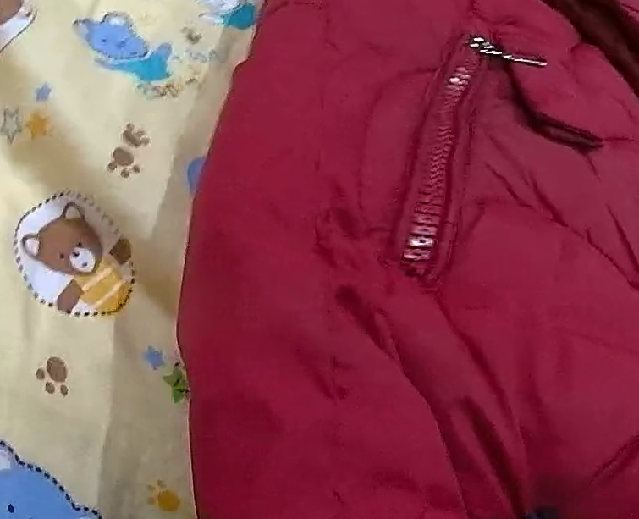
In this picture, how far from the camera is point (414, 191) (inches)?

5.6 inches

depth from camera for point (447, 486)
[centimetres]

9.9 centimetres

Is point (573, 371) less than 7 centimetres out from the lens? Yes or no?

No

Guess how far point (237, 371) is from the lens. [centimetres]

9.9 centimetres

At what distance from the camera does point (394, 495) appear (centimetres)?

9.3 centimetres

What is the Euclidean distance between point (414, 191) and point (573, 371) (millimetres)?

64 millimetres

